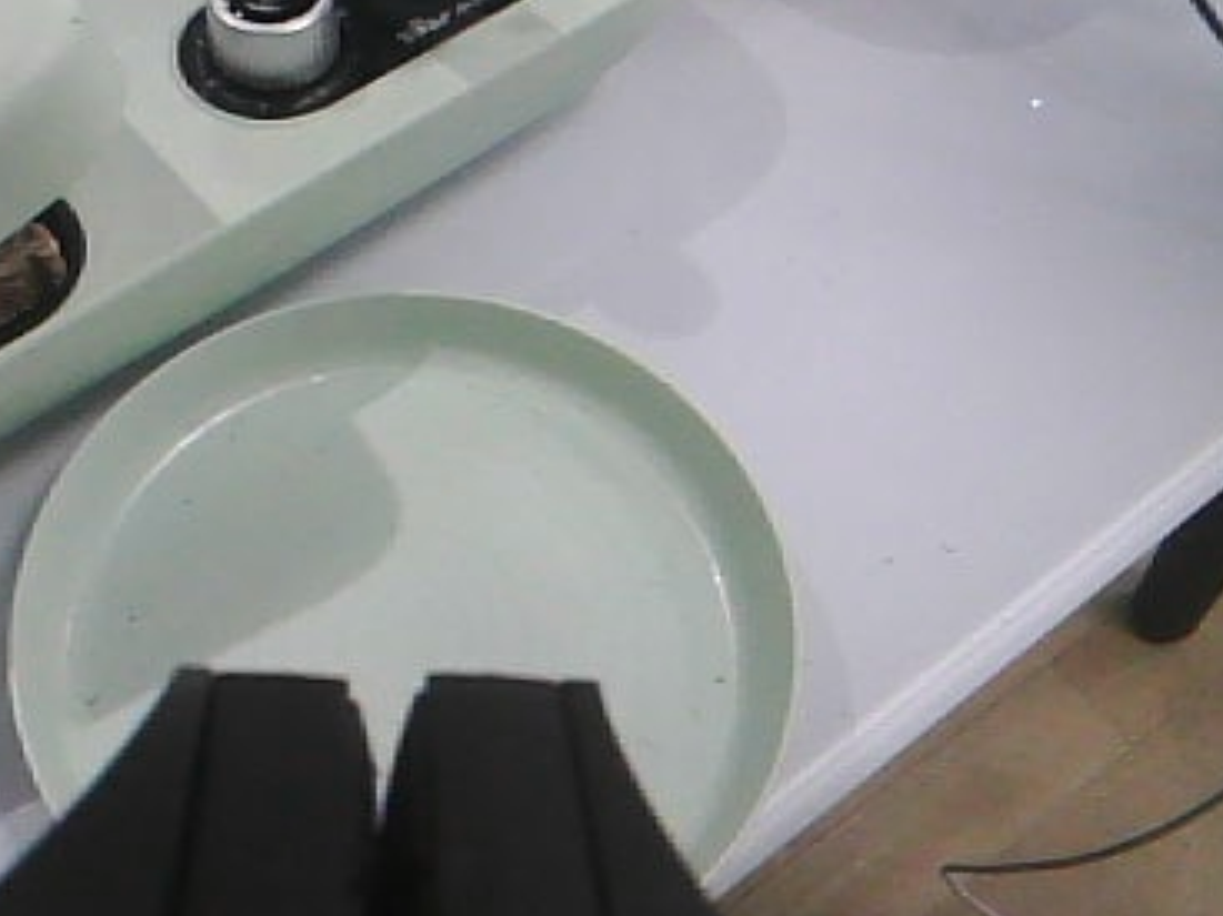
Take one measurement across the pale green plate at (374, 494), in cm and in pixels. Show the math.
True span ~ 18.3 cm
Edge pixels: (33, 530), (792, 608)
Span in the image = sqrt((792 - 33)**2 + (608 - 530)**2) = 763 px
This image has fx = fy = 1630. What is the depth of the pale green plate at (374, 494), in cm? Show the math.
Distance from the camera = focal length * true span / span in the image = 1630 * 18.3 / 763 = 39.1 cm
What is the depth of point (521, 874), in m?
0.090
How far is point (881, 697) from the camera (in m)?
0.391
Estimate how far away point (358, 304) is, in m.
0.429
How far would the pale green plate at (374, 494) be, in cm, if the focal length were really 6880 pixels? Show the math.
Distance from the camera = focal length * true span / span in the image = 6880 * 18.3 / 763 = 165.0 cm
